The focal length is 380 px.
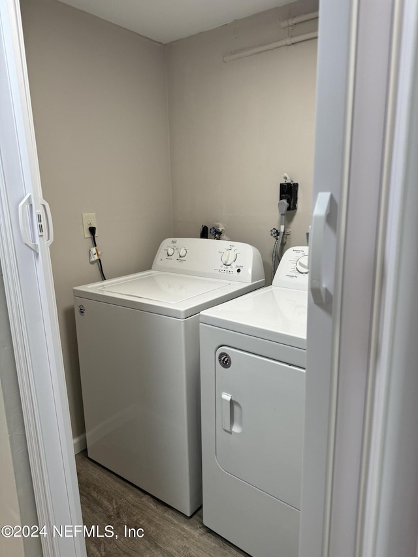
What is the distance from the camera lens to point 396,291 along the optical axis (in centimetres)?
48

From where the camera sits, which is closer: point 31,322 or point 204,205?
point 31,322

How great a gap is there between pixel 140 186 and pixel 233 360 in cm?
130

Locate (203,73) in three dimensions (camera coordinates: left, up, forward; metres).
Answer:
(0.03, 1.13, 2.11)

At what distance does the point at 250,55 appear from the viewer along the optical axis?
192 cm

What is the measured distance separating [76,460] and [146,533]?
63 centimetres

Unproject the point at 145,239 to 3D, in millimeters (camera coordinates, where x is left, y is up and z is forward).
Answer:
(381, 231, 2281)

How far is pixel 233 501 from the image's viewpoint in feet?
4.69

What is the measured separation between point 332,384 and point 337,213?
0.82 feet

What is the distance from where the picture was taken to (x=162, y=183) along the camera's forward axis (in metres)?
2.35

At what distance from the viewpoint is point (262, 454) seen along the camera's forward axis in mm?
1300

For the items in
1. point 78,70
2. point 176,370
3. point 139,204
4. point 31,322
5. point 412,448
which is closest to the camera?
point 412,448

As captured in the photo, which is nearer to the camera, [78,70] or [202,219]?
[78,70]

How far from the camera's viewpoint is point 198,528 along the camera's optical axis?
1566 mm

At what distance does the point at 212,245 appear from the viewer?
2.01 meters

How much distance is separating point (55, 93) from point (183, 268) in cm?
103

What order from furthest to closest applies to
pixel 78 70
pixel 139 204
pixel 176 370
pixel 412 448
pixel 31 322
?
pixel 139 204 → pixel 78 70 → pixel 176 370 → pixel 31 322 → pixel 412 448

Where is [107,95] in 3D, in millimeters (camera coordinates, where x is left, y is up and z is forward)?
(528, 953, 1980)

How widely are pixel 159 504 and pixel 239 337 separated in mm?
958

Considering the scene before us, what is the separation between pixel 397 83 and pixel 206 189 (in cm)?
180

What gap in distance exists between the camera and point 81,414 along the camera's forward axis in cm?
205

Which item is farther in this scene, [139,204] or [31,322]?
[139,204]

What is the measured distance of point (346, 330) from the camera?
0.54 meters
